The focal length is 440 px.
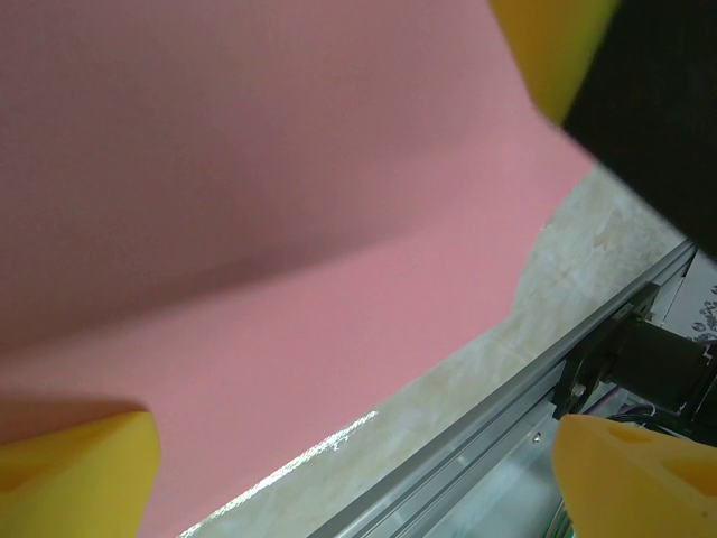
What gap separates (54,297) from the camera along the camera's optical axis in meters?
0.071

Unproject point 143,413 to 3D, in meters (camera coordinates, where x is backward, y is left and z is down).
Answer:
(-0.089, 0.042, 0.029)

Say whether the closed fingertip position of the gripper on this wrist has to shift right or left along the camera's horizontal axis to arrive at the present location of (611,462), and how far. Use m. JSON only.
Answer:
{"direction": "right", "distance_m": 0.043}

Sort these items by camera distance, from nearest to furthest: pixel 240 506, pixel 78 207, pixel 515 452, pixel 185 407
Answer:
pixel 78 207, pixel 185 407, pixel 240 506, pixel 515 452

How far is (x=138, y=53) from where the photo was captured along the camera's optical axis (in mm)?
66

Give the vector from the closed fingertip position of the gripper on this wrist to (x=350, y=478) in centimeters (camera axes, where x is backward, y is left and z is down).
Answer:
(-7.0, 0.1, 4.2)

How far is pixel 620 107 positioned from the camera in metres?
0.050

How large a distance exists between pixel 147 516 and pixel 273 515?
1.84 inches

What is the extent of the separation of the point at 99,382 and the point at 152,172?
1.61 inches

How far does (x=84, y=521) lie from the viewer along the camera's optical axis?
0.231ft

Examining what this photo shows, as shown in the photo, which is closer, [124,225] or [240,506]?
[124,225]

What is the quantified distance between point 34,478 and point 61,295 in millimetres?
28

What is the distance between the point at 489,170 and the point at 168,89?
4.21 inches

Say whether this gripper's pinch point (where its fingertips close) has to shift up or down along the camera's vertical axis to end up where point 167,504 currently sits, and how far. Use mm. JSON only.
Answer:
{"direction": "down", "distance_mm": 22}

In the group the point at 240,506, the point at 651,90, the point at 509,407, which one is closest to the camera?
the point at 651,90

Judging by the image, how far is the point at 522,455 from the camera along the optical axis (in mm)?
337

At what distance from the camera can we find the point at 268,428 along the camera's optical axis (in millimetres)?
120

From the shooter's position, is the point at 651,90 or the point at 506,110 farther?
the point at 506,110

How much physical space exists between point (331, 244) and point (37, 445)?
0.070 meters

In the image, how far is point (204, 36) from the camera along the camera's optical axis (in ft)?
0.234

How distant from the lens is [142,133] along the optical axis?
0.071 m

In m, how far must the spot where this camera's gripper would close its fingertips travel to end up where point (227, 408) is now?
0.034

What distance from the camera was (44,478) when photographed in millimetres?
63

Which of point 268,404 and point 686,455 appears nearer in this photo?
point 686,455

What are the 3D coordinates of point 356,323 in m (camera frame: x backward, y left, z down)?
(-0.130, -0.002, 0.015)

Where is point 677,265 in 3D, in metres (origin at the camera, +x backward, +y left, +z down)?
(-0.524, -0.392, -0.009)

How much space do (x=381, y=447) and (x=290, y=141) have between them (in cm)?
12.7
